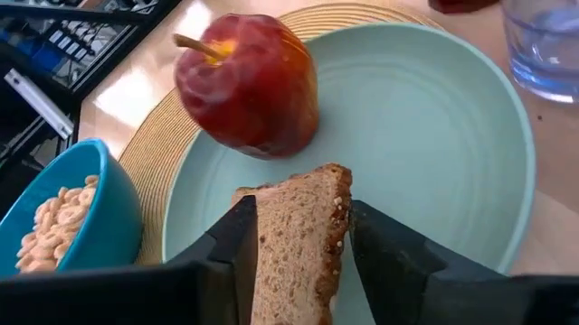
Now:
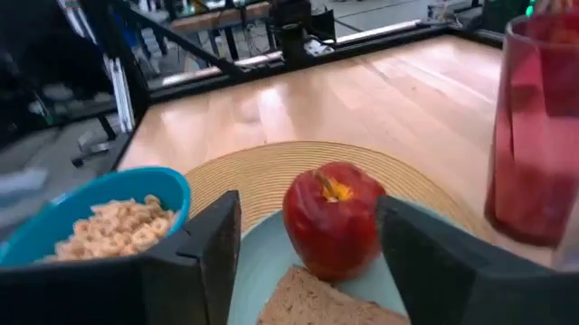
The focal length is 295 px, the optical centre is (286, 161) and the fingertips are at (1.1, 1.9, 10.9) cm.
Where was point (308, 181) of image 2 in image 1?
[185, 58]
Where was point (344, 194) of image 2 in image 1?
[231, 50]
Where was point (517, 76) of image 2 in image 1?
out of view
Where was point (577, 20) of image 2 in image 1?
out of view
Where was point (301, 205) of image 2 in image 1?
[188, 88]
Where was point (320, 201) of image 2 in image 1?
[206, 72]
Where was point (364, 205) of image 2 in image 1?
[252, 46]
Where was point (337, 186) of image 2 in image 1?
[220, 45]
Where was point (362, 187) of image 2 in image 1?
[244, 28]
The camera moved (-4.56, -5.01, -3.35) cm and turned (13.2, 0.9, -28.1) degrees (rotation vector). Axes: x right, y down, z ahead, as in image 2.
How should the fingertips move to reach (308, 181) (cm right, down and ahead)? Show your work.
Match in image 1: (185, 58)
Lens distortion: small
With the camera's turn undone = (185, 58) rotated by (-13.2, -0.9, 28.1) degrees = (228, 93)
Disparity in y = 93 − 181 = -88 px
Pixels from centre = 93 − 161 = -68 px
Depth = (focal length × move down − pixels from centre × move ahead) ÷ disparity = (295 × (-5.01) − (-68) × (-3.35)) ÷ (-88) = (-1477.95 − 227.8) ÷ (-88) = -1705.75 ÷ (-88) = 19.4 cm
Right of the camera = (x − centre x) × depth ÷ focal length = (308 − 286) × 19.4 ÷ 295 = 1.4 cm
Down from the camera = (y − centre y) × depth ÷ focal length = (181 − 161) × 19.4 ÷ 295 = 1.3 cm
Offset = (right, down, depth) − fingertips = (1.4, 1.3, 19.4) − (1.1, 1.9, 10.9) = (0.3, -0.6, 8.5) cm
Between the fingers? no
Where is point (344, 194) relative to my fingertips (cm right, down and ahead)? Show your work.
Match in image 1: (231, 50)
Lens distortion: small
With the camera's turn undone = (231, 50) rotated by (-13.2, -0.9, 28.1) degrees = (269, 107)
Disparity in y = 107 − 194 = -87 px
Pixels from centre = 107 − 161 = -54 px
Depth = (focal length × move down − pixels from centre × move ahead) ÷ disparity = (295 × (-5.01) − (-54) × (-3.35)) ÷ (-87) = (-1477.95 − 180.9) ÷ (-87) = -1658.85 ÷ (-87) = 19.1 cm
Right of the camera = (x − centre x) × depth ÷ focal length = (344 − 286) × 19.1 ÷ 295 = 3.8 cm
Down from the camera = (y − centre y) × depth ÷ focal length = (194 − 161) × 19.1 ÷ 295 = 2.1 cm
Offset = (right, down, depth) − fingertips = (3.8, 2.1, 19.1) − (1.1, 1.9, 10.9) = (2.7, 0.2, 8.2) cm
Between the fingers? no
